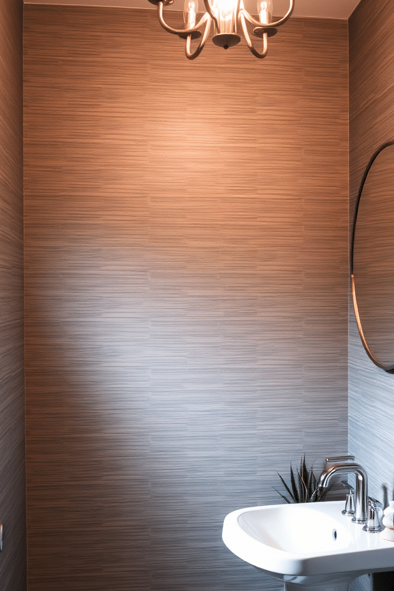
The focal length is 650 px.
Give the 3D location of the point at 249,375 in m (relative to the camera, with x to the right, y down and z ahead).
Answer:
(0.21, 0.32, 2.61)

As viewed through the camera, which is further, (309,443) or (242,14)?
(309,443)

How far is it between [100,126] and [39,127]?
0.23 meters

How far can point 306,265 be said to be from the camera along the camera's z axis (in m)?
2.66

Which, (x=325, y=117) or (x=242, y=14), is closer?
(x=242, y=14)

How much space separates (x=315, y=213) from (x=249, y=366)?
68 cm

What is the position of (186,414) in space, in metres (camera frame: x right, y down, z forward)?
(-0.04, 0.48, 2.58)

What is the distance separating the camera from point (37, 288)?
2575mm

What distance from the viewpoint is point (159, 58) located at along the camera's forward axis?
2.66m

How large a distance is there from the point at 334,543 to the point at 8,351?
1.29m

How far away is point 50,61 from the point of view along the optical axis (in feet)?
8.64

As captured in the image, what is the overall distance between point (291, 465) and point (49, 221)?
1.37 m

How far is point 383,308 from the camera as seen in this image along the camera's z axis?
7.24 ft

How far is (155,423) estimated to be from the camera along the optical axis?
2569 millimetres

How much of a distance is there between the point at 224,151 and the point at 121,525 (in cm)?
155

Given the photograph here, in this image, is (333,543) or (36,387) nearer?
(333,543)

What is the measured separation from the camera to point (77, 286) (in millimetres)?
2583

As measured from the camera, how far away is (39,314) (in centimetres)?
257

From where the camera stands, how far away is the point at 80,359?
257 cm

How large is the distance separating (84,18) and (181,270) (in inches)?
40.7

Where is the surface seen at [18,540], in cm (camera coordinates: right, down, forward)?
(-66, 90, 236)
